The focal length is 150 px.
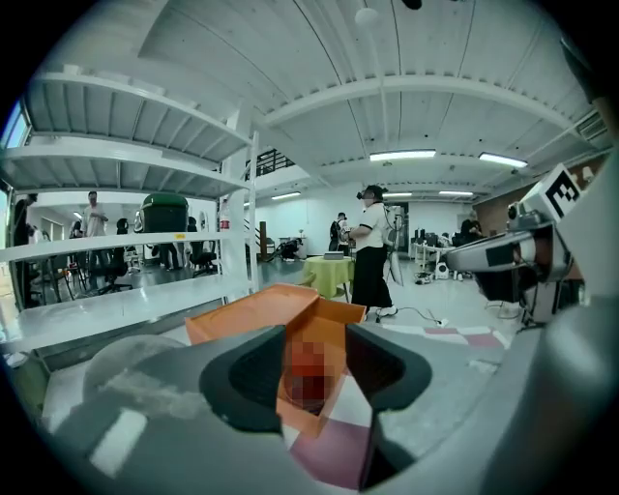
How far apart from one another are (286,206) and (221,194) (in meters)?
3.737

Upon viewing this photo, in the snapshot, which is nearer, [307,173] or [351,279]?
[351,279]

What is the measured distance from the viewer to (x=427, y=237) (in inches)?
141.50

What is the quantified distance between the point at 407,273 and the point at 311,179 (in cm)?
357.2

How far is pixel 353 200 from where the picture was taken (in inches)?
158.81

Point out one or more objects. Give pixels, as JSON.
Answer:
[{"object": "bottle", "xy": [310, 372]}, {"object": "box", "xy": [289, 318]}]

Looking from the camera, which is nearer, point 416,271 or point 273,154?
point 416,271

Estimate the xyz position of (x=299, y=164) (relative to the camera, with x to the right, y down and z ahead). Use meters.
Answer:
(-0.319, -1.904, 2.911)

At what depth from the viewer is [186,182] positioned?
81.3 cm

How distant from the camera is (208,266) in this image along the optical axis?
241.7 centimetres

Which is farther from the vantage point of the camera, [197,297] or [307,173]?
[307,173]

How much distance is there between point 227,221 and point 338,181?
12.456 feet

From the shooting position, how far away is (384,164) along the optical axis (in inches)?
102.56

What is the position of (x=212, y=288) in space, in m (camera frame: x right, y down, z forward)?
(-0.806, 0.295, 1.003)

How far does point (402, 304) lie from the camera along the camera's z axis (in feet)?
6.370

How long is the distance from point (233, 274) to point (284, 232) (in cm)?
369.5

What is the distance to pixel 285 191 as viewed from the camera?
471.1 centimetres

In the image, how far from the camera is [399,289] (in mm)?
2462
